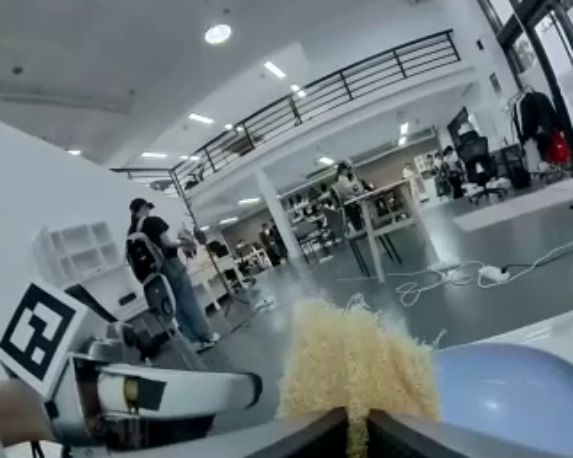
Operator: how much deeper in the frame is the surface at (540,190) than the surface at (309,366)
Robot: Approx. 7.9 ft.
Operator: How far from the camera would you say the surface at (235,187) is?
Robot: Approx. 23.5 ft.
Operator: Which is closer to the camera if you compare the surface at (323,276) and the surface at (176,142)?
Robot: The surface at (323,276).
